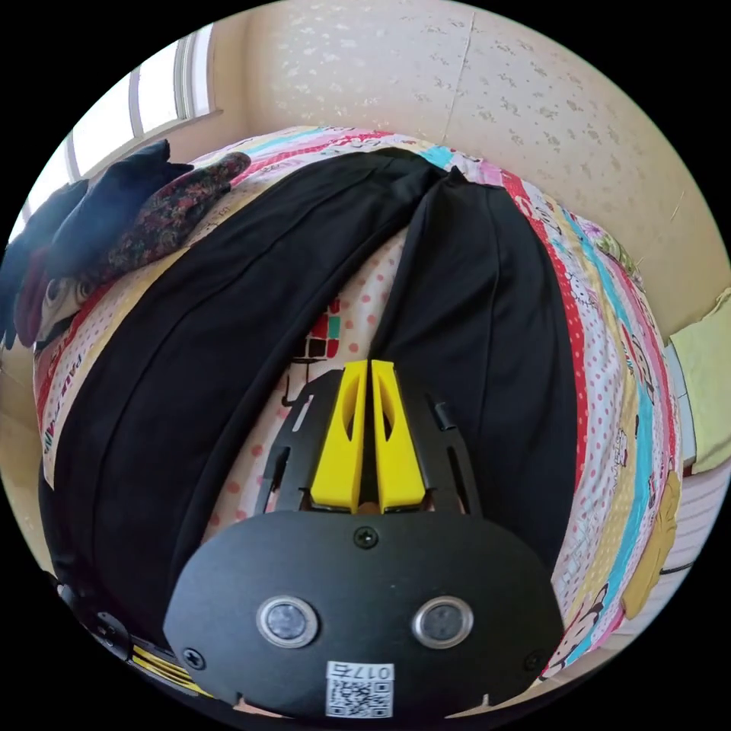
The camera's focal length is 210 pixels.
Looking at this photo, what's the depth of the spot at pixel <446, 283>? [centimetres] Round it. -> 21 cm
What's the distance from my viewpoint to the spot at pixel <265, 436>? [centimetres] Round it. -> 14 cm
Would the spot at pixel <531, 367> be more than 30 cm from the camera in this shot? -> no
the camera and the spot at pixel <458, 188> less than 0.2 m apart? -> no
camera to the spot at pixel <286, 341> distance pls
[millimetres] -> 163 mm
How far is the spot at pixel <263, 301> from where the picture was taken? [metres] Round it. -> 0.18 m
